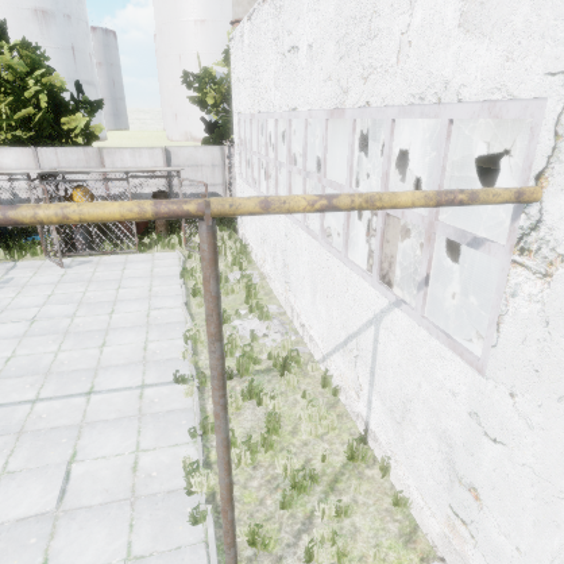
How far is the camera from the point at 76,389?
873cm

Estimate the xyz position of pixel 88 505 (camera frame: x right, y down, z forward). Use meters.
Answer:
(-2.76, 3.21, 5.98)

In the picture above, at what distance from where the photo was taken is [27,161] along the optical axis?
21.0 metres

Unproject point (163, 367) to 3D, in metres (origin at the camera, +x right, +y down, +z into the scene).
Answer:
(-2.61, 1.94, 9.51)

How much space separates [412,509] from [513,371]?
311 cm

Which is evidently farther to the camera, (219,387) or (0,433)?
(0,433)

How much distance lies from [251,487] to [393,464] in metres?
2.16

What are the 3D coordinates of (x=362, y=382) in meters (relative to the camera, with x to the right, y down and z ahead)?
(1.38, 1.74, 7.22)

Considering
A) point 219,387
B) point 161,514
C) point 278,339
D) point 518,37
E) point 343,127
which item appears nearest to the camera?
point 219,387

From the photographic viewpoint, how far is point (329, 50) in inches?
301

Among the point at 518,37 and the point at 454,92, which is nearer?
the point at 518,37

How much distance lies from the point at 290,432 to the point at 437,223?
448 cm

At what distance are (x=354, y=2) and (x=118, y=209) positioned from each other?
222 inches

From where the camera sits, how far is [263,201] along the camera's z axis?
2.93m

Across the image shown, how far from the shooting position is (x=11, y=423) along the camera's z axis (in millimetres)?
7726

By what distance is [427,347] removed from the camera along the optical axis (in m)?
5.17

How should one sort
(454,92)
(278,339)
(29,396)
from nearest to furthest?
(454,92) < (29,396) < (278,339)

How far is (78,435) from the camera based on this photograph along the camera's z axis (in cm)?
740

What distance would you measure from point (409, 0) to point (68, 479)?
25.9ft

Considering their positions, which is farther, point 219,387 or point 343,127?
point 343,127

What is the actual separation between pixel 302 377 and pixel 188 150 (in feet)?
54.7

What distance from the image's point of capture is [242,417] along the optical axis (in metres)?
7.84

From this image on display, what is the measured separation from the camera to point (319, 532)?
536 centimetres
